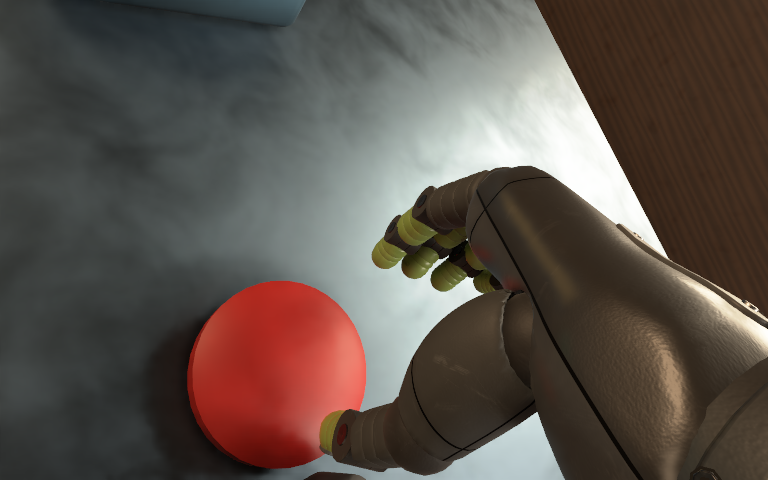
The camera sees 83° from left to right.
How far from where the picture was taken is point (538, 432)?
27.6 cm

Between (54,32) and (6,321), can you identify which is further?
(54,32)

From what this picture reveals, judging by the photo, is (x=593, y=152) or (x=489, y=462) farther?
(x=593, y=152)

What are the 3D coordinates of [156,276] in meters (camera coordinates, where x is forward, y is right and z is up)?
(0.187, -0.097, -0.016)

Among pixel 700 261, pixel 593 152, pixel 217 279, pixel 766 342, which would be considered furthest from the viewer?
pixel 700 261

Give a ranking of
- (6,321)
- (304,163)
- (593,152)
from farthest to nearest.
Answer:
(593,152), (304,163), (6,321)

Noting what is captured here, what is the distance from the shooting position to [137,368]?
171 mm

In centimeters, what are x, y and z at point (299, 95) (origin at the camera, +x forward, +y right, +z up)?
(27.0, -5.2, 8.9)

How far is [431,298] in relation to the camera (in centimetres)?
26.8

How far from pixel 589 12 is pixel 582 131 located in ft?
5.048

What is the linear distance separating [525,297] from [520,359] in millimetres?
14

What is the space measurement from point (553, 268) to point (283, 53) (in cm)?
24.2

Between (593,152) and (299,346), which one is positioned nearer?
(299,346)

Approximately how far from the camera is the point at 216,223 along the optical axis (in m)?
0.211

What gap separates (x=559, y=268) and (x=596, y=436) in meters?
0.034

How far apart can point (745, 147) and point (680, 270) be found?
1.744 meters

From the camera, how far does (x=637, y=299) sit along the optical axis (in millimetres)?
76

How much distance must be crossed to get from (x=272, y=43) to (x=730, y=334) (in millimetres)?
276

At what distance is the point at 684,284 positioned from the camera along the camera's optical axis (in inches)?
3.09

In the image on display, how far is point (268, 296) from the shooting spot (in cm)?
19.6

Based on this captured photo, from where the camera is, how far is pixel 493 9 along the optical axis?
465mm

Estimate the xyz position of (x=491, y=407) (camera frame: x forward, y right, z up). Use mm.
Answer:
(97, 24, -37)

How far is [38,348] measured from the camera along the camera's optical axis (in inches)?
6.18
